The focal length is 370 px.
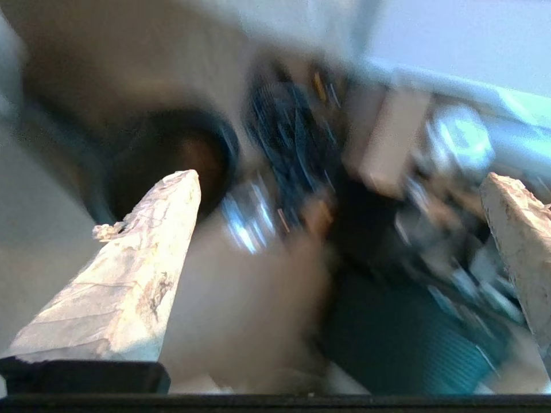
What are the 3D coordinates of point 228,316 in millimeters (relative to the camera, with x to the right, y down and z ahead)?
(-141, 335, 1147)

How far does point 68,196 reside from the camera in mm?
703

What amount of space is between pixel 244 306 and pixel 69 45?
0.829 meters

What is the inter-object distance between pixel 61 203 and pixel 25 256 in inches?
4.40

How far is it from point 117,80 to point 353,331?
1163mm

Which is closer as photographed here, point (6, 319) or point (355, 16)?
point (6, 319)

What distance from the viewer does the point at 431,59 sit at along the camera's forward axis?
867 mm

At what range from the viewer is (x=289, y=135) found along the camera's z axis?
100.8 centimetres

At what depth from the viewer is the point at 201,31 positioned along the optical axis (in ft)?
2.453

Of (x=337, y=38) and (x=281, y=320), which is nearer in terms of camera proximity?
(x=337, y=38)

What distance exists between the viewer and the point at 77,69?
0.639m

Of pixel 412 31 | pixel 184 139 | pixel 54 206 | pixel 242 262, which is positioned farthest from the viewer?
pixel 242 262

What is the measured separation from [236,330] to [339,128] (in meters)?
0.715

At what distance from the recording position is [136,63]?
694 mm

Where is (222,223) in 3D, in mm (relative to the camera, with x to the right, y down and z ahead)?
(-136, 46, 987)

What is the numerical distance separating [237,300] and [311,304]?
41.8 centimetres

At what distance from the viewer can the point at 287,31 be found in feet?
2.904

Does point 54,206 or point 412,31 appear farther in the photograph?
point 412,31

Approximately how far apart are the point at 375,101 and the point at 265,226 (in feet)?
1.659

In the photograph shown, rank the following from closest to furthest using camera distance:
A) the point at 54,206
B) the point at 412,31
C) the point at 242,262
1. the point at 54,206
2. the point at 412,31
3. the point at 242,262

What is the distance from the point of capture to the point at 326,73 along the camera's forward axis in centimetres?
102.6

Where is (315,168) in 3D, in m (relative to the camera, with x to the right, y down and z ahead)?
(0.124, -0.115, 1.138)

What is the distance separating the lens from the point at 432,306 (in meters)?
1.199
